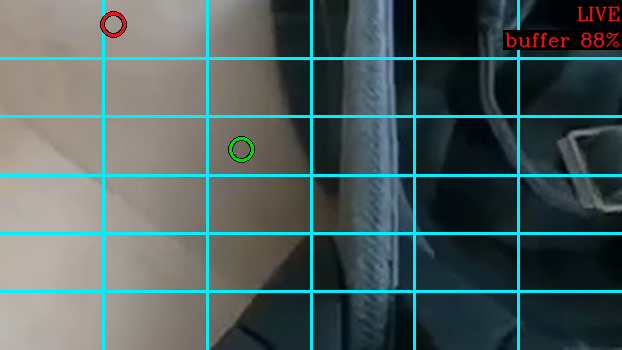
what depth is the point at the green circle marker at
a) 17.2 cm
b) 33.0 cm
a)
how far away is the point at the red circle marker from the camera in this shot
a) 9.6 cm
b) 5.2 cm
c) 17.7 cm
c)
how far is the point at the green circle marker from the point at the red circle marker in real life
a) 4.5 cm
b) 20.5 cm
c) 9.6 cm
a)
